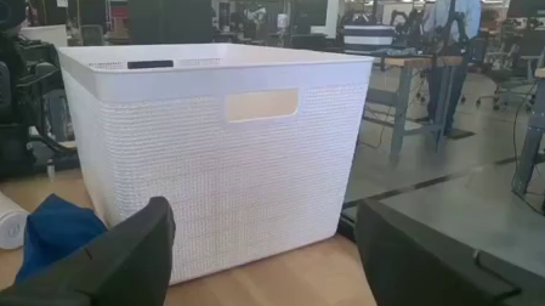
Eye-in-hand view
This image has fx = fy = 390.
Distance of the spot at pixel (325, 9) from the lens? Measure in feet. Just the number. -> 12.8
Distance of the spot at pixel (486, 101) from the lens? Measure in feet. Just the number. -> 15.2
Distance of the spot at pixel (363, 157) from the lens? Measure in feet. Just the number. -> 11.4
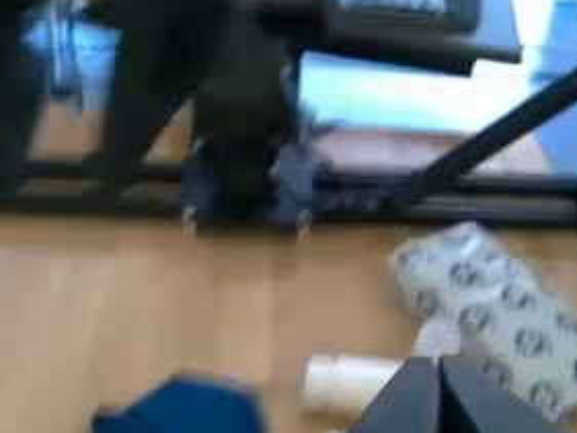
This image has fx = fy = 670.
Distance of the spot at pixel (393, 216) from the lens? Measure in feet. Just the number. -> 2.2
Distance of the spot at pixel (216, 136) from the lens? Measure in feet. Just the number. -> 2.1
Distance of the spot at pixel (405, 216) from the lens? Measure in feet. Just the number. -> 2.2
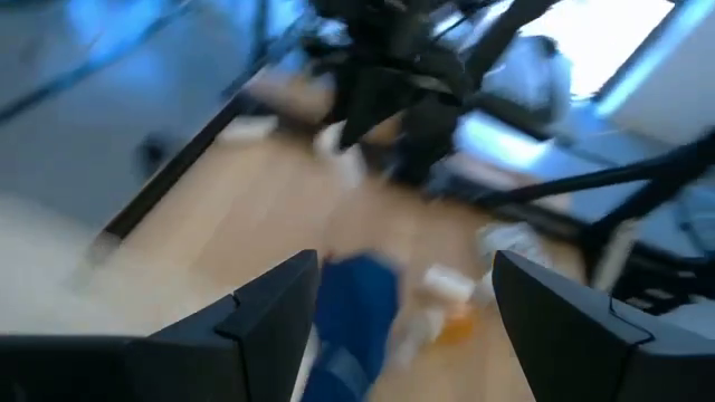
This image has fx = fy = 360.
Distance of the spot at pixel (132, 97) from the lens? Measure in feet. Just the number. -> 6.1
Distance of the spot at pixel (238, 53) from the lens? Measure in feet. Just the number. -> 7.8
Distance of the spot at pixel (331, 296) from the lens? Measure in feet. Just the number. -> 1.5
